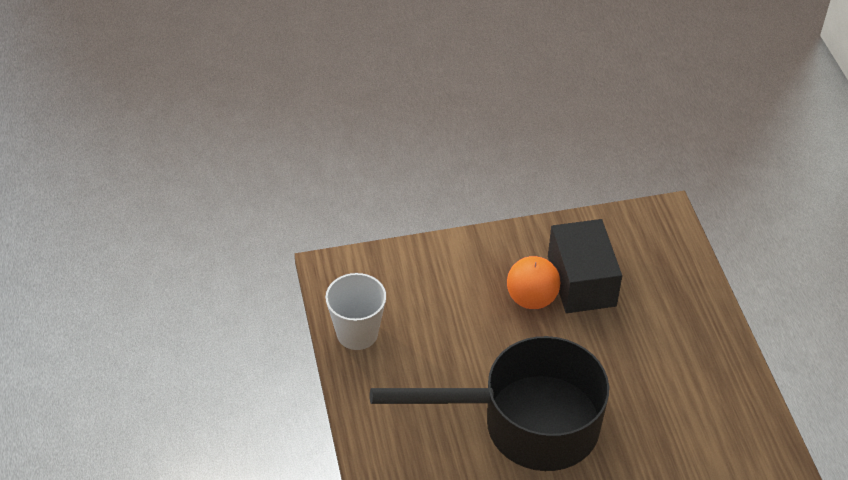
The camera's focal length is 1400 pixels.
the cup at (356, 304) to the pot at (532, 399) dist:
0.3 meters
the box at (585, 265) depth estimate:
2.1 meters
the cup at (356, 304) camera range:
2.1 meters
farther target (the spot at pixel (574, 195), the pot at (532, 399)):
the spot at pixel (574, 195)
